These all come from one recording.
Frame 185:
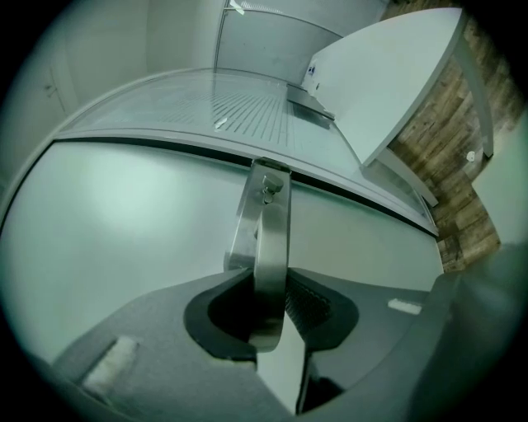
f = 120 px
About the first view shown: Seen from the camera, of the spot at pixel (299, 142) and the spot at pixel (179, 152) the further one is the spot at pixel (299, 142).
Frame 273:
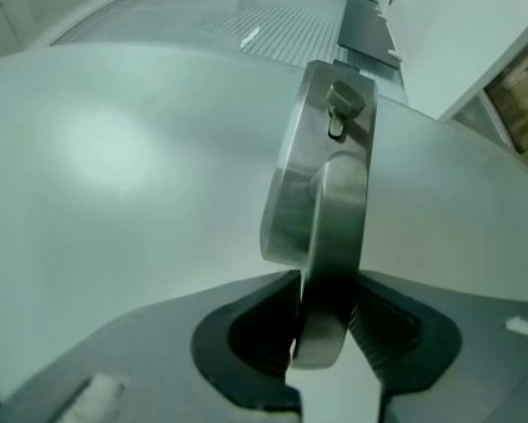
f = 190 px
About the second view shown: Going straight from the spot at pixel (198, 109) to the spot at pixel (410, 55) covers 644 mm.
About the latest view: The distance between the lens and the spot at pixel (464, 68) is 159 mm.
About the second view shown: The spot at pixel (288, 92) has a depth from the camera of 372 mm.
